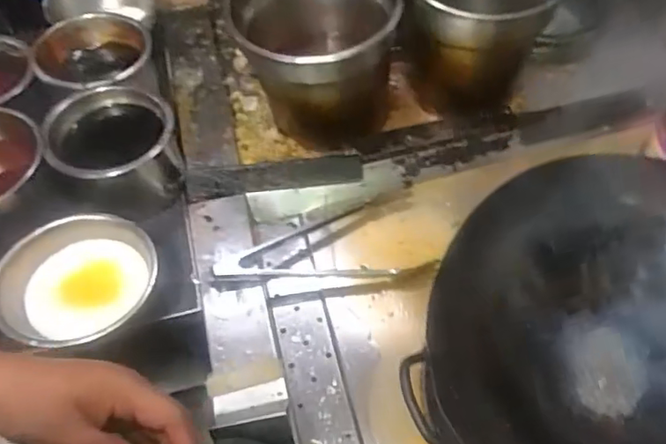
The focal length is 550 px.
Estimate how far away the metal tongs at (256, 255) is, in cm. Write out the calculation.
Opposite edges: (211, 273), (402, 269)
True span ≈ 26.1 cm
Span in the image = √((402 - 211)² + (273 - 269)²) = 191 px
Distance from the camera = focal length × true span / span in the image = 550 × 26.1 / 191 = 75.2 cm
